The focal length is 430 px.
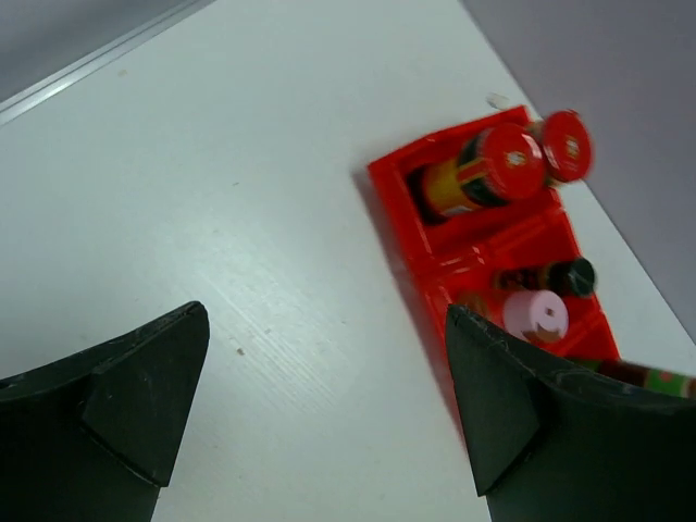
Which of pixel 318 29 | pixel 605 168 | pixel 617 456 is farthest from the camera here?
pixel 605 168

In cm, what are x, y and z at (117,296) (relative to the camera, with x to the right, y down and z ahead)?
(-17.5, 2.5, 33.5)

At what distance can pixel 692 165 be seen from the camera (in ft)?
1.614

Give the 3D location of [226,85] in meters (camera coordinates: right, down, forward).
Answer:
(-0.105, -0.166, 0.393)

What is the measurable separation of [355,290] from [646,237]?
45.5cm

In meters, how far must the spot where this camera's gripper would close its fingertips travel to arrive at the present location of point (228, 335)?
0.239

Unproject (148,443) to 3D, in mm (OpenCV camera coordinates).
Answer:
(-48, 44, 105)

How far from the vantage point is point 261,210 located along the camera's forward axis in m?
0.393

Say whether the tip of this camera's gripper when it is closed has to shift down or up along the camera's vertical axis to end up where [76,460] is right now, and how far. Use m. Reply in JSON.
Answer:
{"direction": "down", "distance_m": 0.019}

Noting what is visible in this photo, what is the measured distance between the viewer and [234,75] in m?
0.397

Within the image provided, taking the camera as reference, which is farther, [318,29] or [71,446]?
[318,29]

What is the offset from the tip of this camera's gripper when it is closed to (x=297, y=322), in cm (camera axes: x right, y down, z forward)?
(-3.4, 3.6, 24.5)

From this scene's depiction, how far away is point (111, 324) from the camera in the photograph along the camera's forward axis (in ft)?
1.084

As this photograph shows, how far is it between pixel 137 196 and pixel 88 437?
30.7cm

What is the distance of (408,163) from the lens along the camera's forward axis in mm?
419

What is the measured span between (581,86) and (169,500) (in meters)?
0.612

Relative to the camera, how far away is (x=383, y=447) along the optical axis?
16.39 inches

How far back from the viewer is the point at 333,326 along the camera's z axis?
1.342 feet

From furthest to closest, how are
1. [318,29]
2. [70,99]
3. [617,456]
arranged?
[318,29] > [70,99] > [617,456]

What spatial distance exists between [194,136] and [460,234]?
0.976 feet

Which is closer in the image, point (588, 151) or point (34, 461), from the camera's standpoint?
point (34, 461)

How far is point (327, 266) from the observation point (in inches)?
16.28

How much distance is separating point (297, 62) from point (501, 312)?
317mm

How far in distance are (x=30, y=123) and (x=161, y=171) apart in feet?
0.321

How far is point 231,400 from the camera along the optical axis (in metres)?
0.362

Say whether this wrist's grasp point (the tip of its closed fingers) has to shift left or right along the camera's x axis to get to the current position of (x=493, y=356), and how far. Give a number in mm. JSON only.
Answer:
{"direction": "right", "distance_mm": 42}

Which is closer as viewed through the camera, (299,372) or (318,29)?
(299,372)
